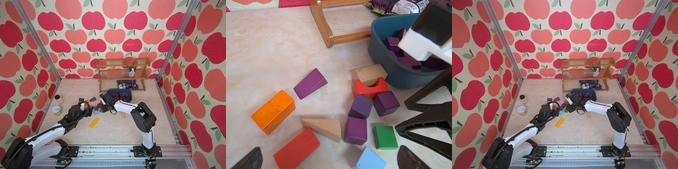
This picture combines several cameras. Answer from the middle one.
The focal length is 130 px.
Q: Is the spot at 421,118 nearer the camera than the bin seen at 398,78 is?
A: yep
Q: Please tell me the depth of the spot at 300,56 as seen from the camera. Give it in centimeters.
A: 30.4 cm
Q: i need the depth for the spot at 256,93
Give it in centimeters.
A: 24.1 cm
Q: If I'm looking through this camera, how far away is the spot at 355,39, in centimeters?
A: 33.3 cm
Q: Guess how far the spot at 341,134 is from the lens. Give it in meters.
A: 0.225 m
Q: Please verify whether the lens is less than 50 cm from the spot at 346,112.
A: yep
